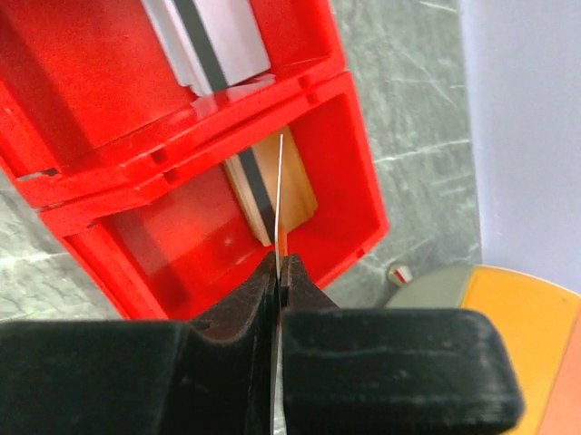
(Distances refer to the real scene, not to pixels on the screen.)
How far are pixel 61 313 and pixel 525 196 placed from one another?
511mm

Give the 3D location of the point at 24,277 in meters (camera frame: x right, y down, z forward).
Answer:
(-0.155, 0.036, 0.201)

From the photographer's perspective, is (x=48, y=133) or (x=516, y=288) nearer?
(x=48, y=133)

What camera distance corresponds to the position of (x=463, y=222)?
483mm

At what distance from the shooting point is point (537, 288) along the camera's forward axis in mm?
282

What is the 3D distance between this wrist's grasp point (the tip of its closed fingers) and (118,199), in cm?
8.0

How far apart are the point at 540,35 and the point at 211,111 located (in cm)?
37.2

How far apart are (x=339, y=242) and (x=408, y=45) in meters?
0.22

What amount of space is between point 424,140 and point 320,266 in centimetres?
23.1

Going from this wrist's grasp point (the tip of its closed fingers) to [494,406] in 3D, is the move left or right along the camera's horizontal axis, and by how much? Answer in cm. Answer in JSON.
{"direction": "right", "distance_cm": 1.9}

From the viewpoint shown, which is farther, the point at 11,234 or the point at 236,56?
the point at 236,56

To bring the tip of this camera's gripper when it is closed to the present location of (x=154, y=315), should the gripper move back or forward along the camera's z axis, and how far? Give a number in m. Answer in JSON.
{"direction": "forward", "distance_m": 0.056}

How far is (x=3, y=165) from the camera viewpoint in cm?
16.0

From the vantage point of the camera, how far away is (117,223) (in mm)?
222

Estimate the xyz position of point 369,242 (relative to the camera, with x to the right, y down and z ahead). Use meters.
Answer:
(0.050, 0.019, 0.252)

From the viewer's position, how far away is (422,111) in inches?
15.17

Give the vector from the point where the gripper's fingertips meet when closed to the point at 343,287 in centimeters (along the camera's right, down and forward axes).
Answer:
(5.0, 5.7, 21.5)

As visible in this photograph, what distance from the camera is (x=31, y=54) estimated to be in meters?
0.18

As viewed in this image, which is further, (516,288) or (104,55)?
(516,288)

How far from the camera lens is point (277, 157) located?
27.0 centimetres

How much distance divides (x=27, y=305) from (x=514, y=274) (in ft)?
1.16

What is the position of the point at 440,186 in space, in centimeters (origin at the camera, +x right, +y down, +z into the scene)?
(17.5, -3.5, 43.4)

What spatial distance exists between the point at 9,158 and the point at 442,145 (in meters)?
0.40

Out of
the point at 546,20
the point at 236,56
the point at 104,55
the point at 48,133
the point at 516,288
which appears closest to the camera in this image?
the point at 48,133

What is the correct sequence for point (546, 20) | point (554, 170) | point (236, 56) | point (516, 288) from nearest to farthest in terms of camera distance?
point (236, 56) < point (516, 288) < point (546, 20) < point (554, 170)

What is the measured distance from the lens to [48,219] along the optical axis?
172 mm

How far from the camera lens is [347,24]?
0.30 m
